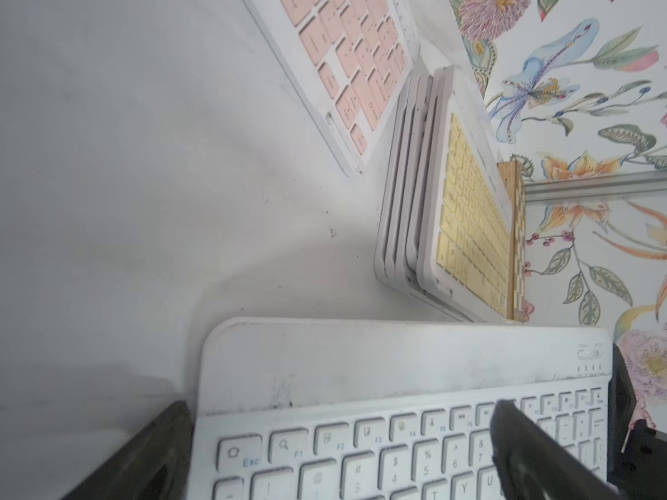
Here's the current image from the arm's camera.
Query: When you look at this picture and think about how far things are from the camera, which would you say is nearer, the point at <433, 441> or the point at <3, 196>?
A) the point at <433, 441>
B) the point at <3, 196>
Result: B) the point at <3, 196>
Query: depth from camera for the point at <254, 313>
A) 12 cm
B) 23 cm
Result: A) 12 cm
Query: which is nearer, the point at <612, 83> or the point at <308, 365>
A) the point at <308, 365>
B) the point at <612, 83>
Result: A) the point at <308, 365>
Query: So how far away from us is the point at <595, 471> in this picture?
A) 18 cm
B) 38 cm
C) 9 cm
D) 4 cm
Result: A) 18 cm
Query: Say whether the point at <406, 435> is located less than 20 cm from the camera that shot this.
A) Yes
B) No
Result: A) Yes
